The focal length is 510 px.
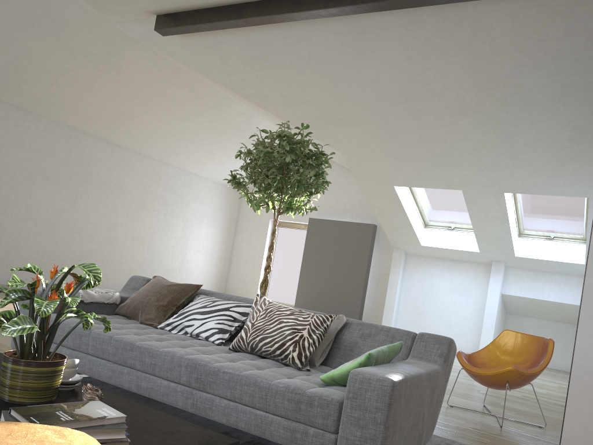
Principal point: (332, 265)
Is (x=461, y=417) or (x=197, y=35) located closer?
(x=461, y=417)

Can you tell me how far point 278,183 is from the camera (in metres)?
3.60

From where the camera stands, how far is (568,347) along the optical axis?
9.17 metres

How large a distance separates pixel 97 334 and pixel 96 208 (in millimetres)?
7358

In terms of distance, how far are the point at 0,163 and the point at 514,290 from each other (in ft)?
28.0

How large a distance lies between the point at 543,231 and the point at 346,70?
14.4 ft

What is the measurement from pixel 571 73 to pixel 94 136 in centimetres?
781

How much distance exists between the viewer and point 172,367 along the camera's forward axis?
2.57 meters

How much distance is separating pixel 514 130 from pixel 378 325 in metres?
3.95

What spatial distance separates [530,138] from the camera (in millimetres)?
5955

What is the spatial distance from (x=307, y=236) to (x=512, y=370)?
26.3ft

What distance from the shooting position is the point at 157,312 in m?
3.36

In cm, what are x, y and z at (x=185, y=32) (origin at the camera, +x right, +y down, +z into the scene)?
(-171, -271, 599)

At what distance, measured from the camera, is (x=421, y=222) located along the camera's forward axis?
9.16 metres

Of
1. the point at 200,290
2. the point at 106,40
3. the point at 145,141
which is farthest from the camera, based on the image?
the point at 145,141

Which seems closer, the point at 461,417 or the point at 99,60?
the point at 461,417

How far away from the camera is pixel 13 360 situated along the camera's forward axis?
1.65m

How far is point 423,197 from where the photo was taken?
339 inches

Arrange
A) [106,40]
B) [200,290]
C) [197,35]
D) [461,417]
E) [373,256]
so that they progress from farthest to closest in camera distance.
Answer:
[373,256] → [106,40] → [197,35] → [461,417] → [200,290]

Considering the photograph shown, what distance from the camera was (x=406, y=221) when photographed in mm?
8723

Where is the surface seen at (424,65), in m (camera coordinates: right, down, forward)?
(0.98, -2.14, 5.49)

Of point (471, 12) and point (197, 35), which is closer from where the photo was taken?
point (471, 12)

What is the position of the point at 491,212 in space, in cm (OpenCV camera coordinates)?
(236, -77, 763)
